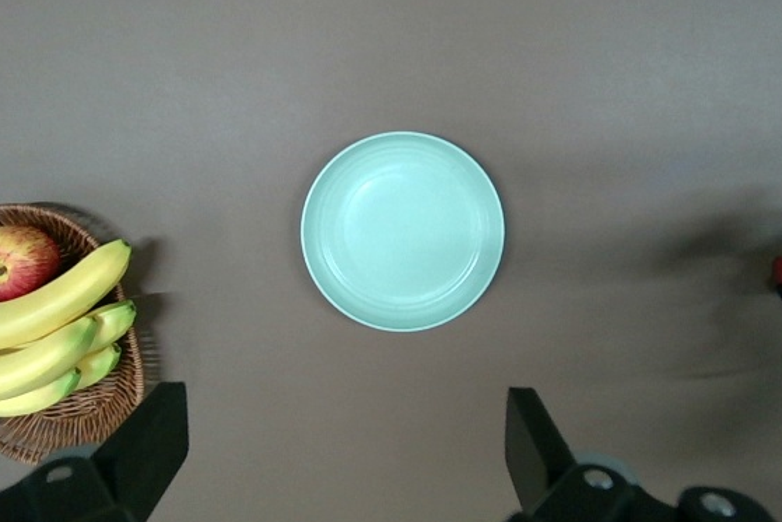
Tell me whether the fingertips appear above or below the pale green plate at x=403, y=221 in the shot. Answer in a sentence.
In the shot, the fingertips are below the pale green plate at x=403, y=221.

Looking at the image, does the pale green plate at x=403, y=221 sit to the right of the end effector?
Yep

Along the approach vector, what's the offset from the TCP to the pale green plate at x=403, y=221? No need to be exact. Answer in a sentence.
Along the tool axis, the pale green plate at x=403, y=221 sits beyond the tool tip by 39 cm.

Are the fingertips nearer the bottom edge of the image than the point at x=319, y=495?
Nope.

